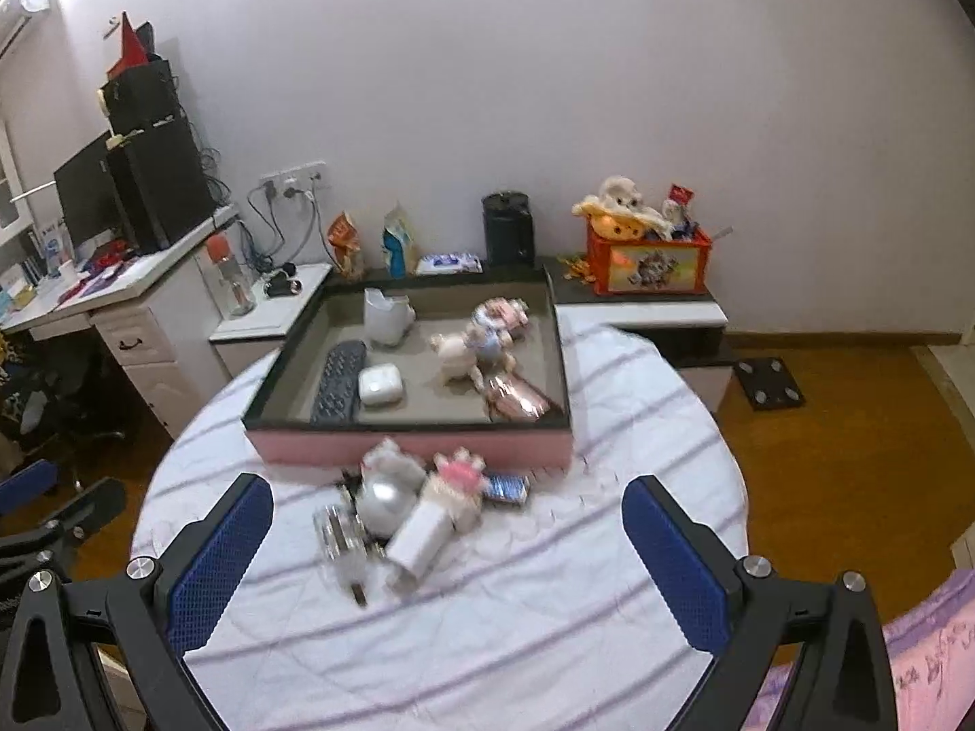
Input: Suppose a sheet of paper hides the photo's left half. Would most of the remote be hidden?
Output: yes
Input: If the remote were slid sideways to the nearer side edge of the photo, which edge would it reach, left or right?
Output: left
